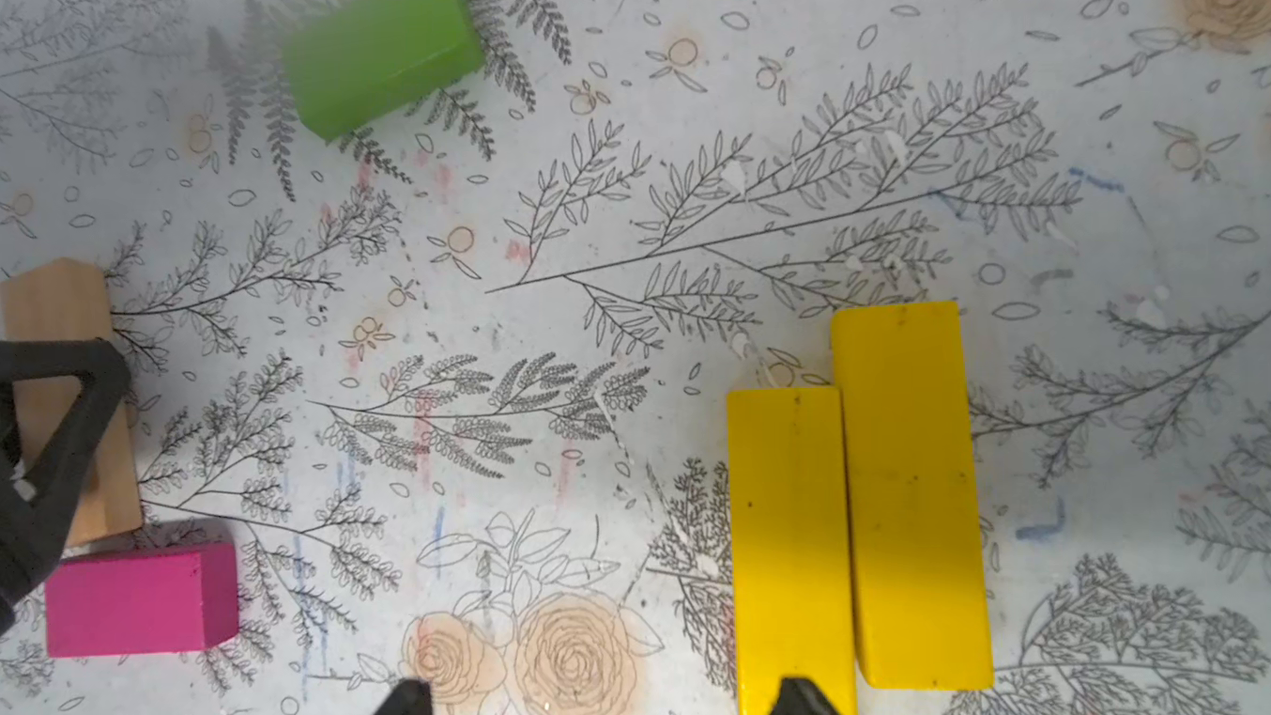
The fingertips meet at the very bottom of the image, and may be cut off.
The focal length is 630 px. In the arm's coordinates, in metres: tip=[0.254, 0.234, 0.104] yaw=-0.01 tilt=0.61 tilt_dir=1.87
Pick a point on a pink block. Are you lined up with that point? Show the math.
Pink block: at (141, 601)
Spot straight below the gripper: (672, 576)
Error right in the image ~ -0.166 m
Error up in the image ~ -0.012 m
Image right, in the arm's axes = (cos(yaw), sin(yaw)) = (cos(-0.01), sin(-0.01)) = (1.000, -0.010)
Image up, in the arm's axes = (-sin(yaw), cos(yaw)) = (0.010, 1.000)
Move = error right * image right + error up * image up = -0.166 * (1.000, -0.010) + (-0.012) * (0.010, 1.000) = (-0.166, -0.010) m
New position = tip + move = (0.254, 0.234) + (-0.166, -0.010) = (0.088, 0.224) m
Distance to move = sqrt((-0.166)**2 + (-0.010)**2) = 0.166 m
Lined up (within 0.02 m)? 0.166 >= 0.02, so no
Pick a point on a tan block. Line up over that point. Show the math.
Tan block: at (56, 318)
Spot straight below the gripper: (672, 576)
Error right in the image ~ -0.210 m
Error up in the image ~ 0.074 m
Image right, in the arm's axes = (cos(yaw), sin(yaw)) = (cos(-0.01), sin(-0.01)) = (1.000, -0.010)
Image up, in the arm's axes = (-sin(yaw), cos(yaw)) = (0.010, 1.000)
Move = error right * image right + error up * image up = -0.210 * (1.000, -0.010) + 0.074 * (0.010, 1.000) = (-0.209, 0.076) m
New position = tip + move = (0.254, 0.234) + (-0.209, 0.076) = (0.045, 0.310) m
Distance to move = sqrt((-0.209)**2 + 0.076**2) = 0.222 m
Lined up to begin with (within 0.02 m)? 0.222 >= 0.02, so no
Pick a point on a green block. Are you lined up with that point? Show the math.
Green block: at (378, 50)
Spot straight below the gripper: (672, 576)
Error right in the image ~ -0.090 m
Error up in the image ~ 0.150 m
Image right, in the arm's axes = (cos(yaw), sin(yaw)) = (cos(-0.01), sin(-0.01)) = (1.000, -0.010)
Image up, in the arm's axes = (-sin(yaw), cos(yaw)) = (0.010, 1.000)
Move = error right * image right + error up * image up = -0.090 * (1.000, -0.010) + 0.150 * (0.010, 1.000) = (-0.088, 0.151) m
New position = tip + move = (0.254, 0.234) + (-0.088, 0.151) = (0.166, 0.385) m
Distance to move = sqrt((-0.088)**2 + 0.151**2) = 0.175 m
Lined up (within 0.02 m)? 0.175 >= 0.02, so no
